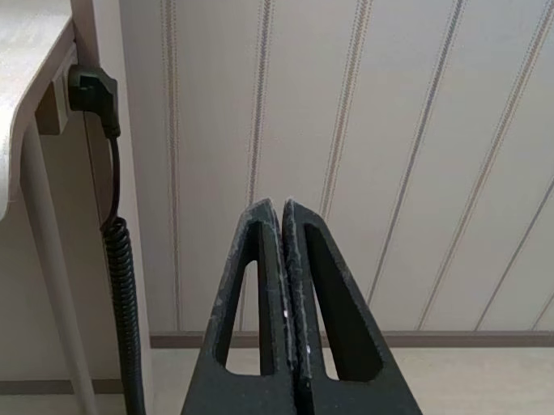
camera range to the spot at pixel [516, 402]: 1298 mm.
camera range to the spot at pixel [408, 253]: 1115 mm.
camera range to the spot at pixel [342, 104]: 845 mm.
